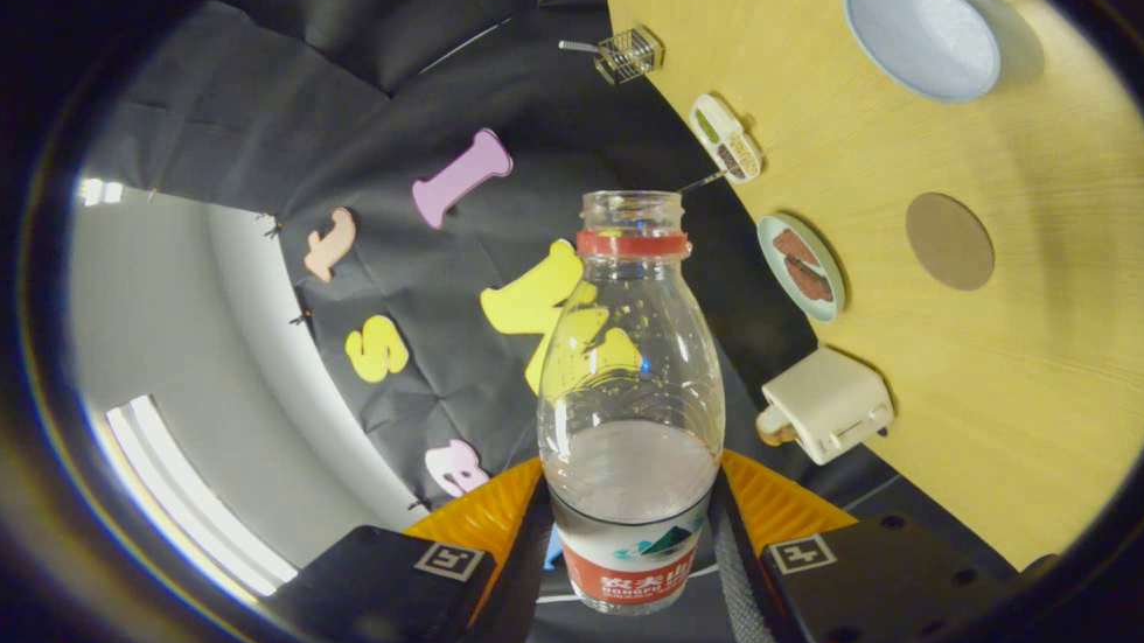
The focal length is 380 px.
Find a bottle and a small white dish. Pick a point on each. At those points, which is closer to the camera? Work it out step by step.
Bottle: pixel (632, 381), depth ≈ 9.2 cm
Small white dish: pixel (818, 308), depth ≈ 55.7 cm
Compare the depths: 9.2 < 55.7
Closer: bottle
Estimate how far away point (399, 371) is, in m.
1.012
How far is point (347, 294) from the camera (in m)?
1.006
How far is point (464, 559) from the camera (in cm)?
6.2
